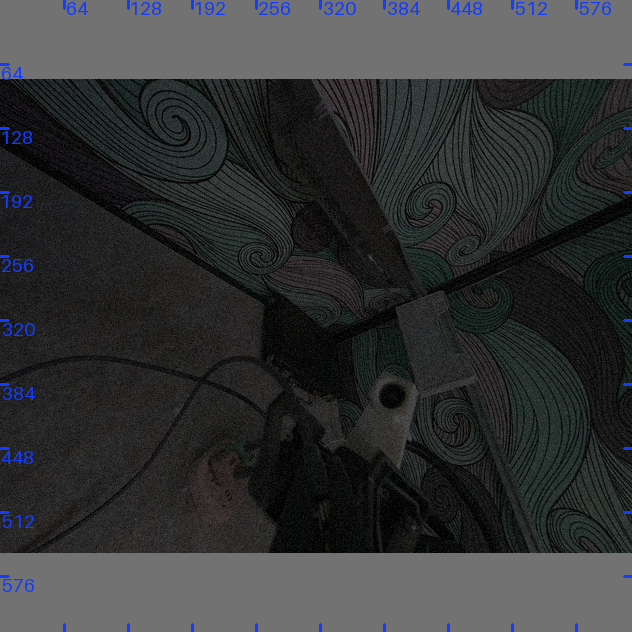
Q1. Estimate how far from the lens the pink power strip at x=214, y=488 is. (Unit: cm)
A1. approx. 41.8 centimeters

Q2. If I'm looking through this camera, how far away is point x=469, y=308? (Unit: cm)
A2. approx. 83.2 centimeters

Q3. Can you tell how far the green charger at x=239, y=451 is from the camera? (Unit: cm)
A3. approx. 42.8 centimeters

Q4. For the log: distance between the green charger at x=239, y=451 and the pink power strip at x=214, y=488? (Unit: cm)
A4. approx. 6.4 centimeters

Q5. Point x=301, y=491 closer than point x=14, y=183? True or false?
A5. true

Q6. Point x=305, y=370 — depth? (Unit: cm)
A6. approx. 69.2 centimeters

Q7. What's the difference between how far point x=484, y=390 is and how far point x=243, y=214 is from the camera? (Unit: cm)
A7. approx. 15.6 centimeters

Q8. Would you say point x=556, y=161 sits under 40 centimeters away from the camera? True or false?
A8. false

